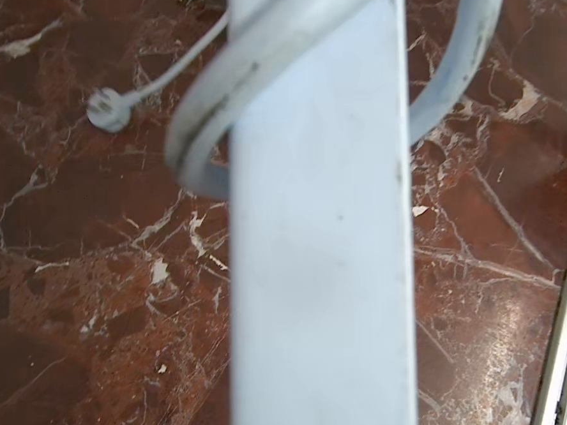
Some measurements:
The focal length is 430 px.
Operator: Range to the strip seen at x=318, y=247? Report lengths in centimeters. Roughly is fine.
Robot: 6 centimeters
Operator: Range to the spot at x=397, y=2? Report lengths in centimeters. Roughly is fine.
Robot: 6 centimeters
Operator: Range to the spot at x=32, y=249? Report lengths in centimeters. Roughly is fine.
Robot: 41 centimeters
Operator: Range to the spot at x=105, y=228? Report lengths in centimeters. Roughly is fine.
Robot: 41 centimeters
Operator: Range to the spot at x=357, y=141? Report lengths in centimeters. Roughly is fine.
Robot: 6 centimeters
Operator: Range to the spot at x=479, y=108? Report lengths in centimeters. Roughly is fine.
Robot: 47 centimeters
